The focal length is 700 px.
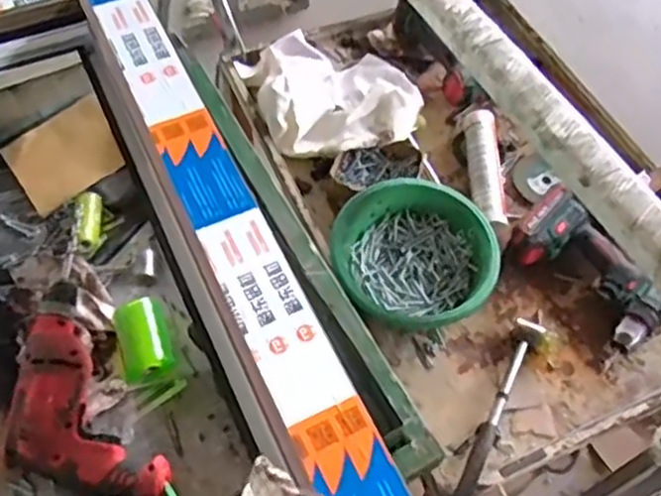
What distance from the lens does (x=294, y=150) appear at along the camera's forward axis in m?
1.11

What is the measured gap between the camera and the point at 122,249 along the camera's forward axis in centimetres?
92.7

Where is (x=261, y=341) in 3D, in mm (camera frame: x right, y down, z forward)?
(-62, 83, 622)

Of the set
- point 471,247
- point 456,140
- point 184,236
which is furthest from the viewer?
point 456,140

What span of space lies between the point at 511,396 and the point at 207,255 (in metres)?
0.49

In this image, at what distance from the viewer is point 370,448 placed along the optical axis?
568 mm

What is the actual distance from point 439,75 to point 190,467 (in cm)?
77.7

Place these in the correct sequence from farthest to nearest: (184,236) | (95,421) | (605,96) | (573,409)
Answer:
1. (605,96)
2. (573,409)
3. (95,421)
4. (184,236)

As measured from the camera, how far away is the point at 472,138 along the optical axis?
113.3cm

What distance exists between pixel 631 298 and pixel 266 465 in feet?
2.44

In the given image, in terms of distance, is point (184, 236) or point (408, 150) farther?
point (408, 150)

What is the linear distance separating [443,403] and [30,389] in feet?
1.65

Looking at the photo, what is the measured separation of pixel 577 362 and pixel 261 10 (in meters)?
1.61

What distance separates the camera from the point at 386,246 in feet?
3.35

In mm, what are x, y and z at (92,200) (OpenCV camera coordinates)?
(-320, -63, 943)

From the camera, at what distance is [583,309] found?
103.8cm

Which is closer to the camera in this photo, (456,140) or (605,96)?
(456,140)

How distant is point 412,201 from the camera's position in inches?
40.71

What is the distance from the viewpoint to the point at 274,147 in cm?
111.6

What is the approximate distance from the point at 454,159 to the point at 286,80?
0.994ft

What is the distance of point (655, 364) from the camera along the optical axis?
94.7 cm

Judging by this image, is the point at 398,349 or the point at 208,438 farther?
the point at 398,349

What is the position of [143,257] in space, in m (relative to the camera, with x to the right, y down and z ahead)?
(-0.239, 0.012, 0.893)
